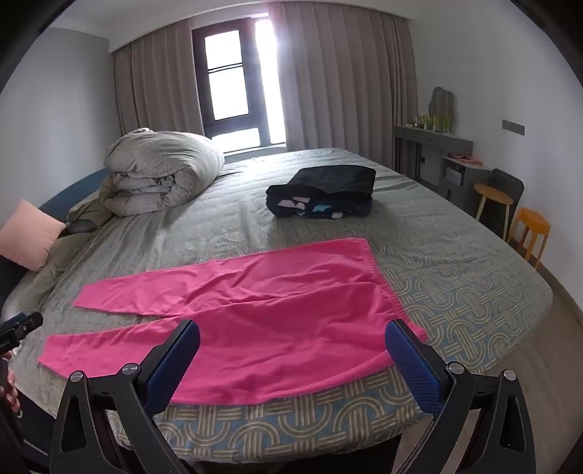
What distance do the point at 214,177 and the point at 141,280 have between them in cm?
80.2

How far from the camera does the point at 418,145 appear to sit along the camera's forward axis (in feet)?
7.327

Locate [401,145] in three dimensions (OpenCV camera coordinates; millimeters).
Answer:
(1370, -1376, 2328)

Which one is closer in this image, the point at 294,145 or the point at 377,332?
the point at 377,332

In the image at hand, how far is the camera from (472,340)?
0.241m

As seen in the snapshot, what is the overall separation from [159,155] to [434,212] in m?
1.105

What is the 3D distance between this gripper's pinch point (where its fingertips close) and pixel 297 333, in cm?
19.6

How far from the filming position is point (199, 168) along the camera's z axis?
2.958 ft

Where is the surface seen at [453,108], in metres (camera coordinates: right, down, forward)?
(1.643, -1.496, 1.465)

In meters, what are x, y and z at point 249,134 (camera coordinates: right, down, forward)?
(-0.490, -1.389, 2.285)

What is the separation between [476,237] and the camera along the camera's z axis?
44.8cm

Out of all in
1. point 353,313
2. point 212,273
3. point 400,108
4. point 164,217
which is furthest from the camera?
point 400,108

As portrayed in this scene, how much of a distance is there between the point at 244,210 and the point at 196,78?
87.31 inches

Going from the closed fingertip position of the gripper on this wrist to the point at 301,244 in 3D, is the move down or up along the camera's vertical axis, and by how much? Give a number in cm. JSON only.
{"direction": "up", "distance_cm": 6.1}

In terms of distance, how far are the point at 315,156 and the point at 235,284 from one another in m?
1.177

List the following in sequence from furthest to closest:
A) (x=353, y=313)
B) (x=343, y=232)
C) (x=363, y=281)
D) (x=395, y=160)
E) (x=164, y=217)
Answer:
(x=395, y=160), (x=164, y=217), (x=343, y=232), (x=363, y=281), (x=353, y=313)

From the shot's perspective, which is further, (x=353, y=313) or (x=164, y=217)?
(x=164, y=217)

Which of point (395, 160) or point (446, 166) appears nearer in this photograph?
point (446, 166)

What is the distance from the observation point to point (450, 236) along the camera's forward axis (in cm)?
46.9

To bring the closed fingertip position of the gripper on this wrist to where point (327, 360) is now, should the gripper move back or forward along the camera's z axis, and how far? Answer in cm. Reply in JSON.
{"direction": "forward", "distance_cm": 13.8}

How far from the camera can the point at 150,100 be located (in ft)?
5.214

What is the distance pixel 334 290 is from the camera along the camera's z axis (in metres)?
0.344

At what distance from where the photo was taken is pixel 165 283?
45.9 cm

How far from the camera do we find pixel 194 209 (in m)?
0.832

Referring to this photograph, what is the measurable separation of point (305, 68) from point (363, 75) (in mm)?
642

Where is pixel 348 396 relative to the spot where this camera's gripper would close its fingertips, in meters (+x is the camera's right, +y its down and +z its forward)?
(0.067, 0.134, 0.097)

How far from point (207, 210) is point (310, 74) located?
6.635 ft
